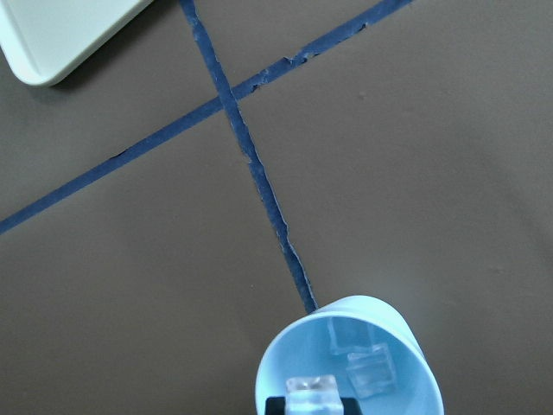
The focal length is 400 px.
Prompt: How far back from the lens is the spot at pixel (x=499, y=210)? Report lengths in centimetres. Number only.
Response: 22.0

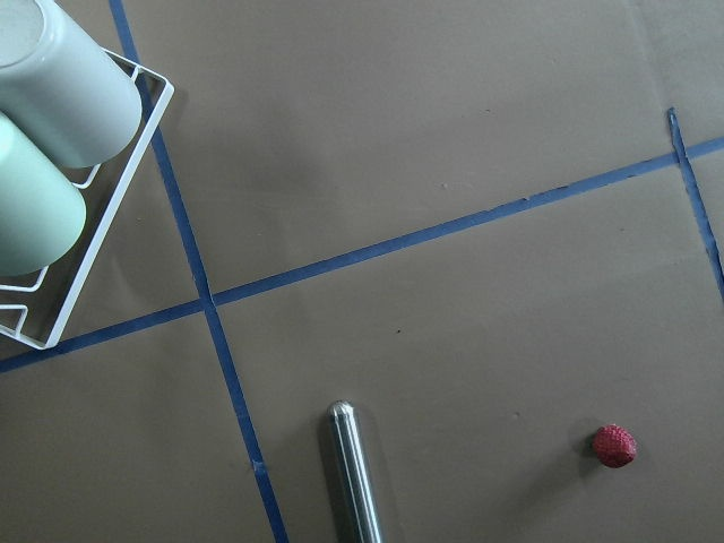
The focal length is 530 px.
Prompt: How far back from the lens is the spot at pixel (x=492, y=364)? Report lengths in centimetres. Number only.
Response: 41.7

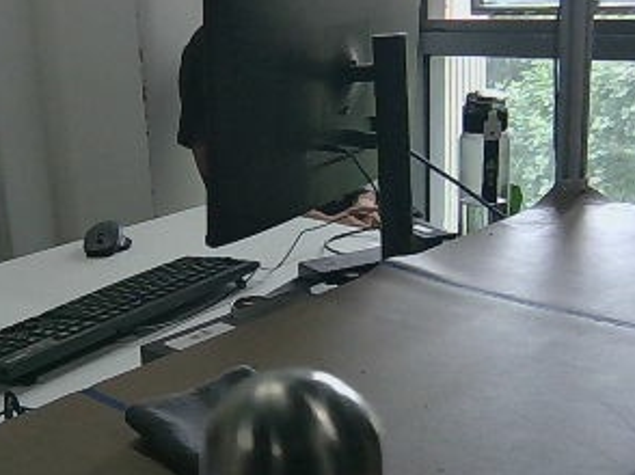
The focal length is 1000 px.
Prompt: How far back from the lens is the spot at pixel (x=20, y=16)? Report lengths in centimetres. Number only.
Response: 255.2

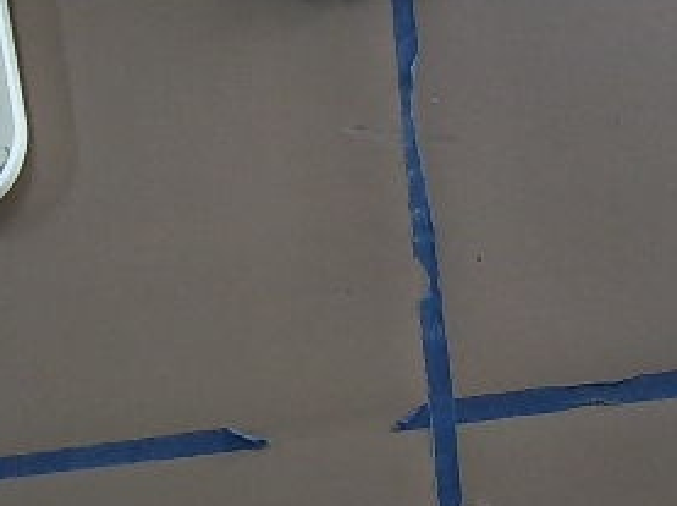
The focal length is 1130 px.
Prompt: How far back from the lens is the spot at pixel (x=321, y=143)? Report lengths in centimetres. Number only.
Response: 46.9

